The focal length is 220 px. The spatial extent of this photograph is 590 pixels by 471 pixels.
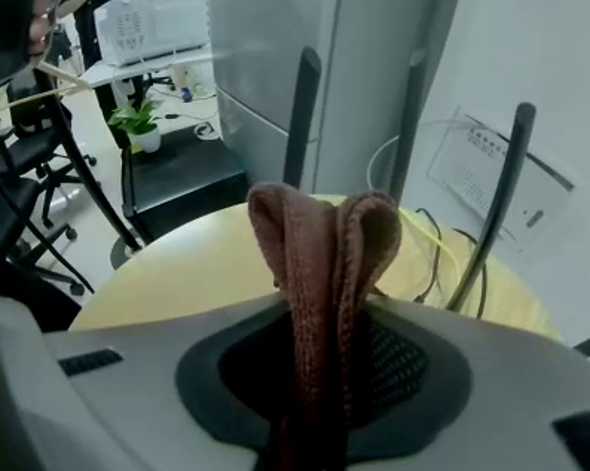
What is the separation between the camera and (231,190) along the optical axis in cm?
73.2

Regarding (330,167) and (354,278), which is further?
(330,167)

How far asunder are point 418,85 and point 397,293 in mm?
214

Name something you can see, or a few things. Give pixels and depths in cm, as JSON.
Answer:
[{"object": "folded brown cloth", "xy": [324, 244], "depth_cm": 9.2}]

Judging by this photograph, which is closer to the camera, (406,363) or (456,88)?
(406,363)

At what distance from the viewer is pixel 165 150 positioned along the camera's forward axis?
0.752 meters

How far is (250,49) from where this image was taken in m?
0.420

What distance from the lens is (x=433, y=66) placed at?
0.507 meters

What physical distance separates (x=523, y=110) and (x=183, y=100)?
293.9cm

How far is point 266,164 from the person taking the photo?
636mm

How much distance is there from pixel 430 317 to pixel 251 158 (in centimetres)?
70.6

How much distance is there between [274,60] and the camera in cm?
38.3

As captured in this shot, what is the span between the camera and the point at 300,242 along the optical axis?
9.0 cm

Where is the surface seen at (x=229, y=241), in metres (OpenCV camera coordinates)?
(-0.080, 0.009, 0.277)

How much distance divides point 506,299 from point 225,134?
918 mm

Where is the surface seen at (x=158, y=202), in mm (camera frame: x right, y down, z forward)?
(-397, -77, 608)

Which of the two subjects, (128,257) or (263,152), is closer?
(263,152)

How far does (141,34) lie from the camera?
542 mm
